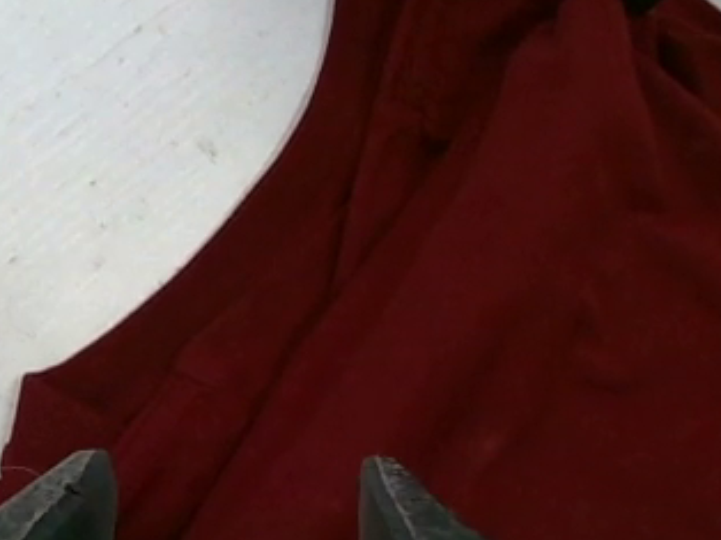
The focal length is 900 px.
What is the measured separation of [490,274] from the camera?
0.227 meters

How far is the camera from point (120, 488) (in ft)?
0.678

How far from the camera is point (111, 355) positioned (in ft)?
0.750

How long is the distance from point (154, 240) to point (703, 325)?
0.143 metres

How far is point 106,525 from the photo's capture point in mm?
138

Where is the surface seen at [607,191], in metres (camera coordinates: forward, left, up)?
(0.237, -0.061, 0.019)

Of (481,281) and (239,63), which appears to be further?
(239,63)

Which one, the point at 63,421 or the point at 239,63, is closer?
the point at 63,421

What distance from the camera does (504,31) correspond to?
27.3cm

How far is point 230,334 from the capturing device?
230mm

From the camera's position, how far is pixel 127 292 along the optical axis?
23.9 centimetres

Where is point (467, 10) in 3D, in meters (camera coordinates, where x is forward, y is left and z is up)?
(0.271, -0.030, 0.073)

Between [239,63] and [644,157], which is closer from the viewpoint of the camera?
[644,157]

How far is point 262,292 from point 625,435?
9.8 centimetres

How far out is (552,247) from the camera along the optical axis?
23.0 centimetres

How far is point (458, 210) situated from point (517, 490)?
7.1 cm

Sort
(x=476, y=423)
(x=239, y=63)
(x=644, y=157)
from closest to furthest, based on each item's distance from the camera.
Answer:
1. (x=476, y=423)
2. (x=644, y=157)
3. (x=239, y=63)

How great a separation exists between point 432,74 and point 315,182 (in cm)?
4.5

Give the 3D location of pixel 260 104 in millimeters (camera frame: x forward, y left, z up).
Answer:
(264, 29, 47)

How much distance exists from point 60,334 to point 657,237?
0.155 metres

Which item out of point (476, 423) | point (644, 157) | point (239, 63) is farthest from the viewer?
point (239, 63)

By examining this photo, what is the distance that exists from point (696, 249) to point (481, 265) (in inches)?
2.15

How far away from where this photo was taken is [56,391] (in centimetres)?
22.1
